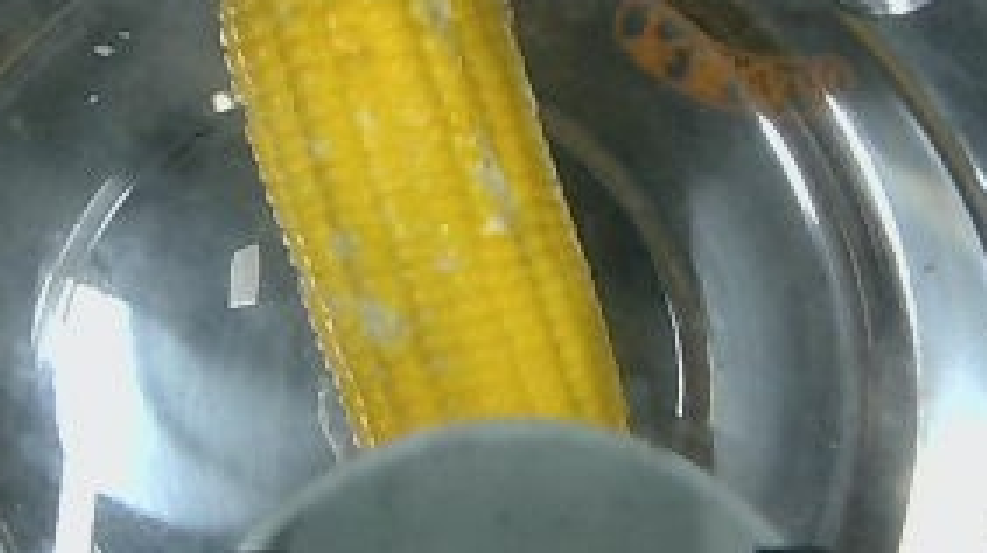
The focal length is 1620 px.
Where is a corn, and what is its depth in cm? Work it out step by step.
Position in the image: (365, 19)
Edge pixels: (282, 223), (544, 144)
Apparent size = √((544 − 282)² + (223 − 144)²) = 274 px
Real size ≈ 4.7 cm
Distance from the camera = focal length × real size ÷ apparent size = 1620 × 4.7 ÷ 274 = 27.8 cm
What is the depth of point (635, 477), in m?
0.17
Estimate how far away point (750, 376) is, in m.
0.30
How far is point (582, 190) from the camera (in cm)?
30.7
